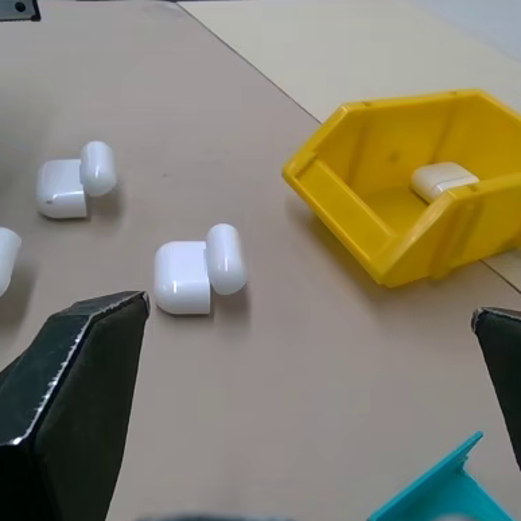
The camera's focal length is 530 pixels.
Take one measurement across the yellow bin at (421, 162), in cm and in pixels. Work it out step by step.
Actual span ≈ 14.6 cm
Edge pixels: (357, 102), (513, 248)
Span in pixels = √((513 - 357)² + (248 - 102)²) = 214 px
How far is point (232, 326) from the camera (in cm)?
28.4
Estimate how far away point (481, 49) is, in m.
0.717
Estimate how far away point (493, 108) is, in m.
0.392
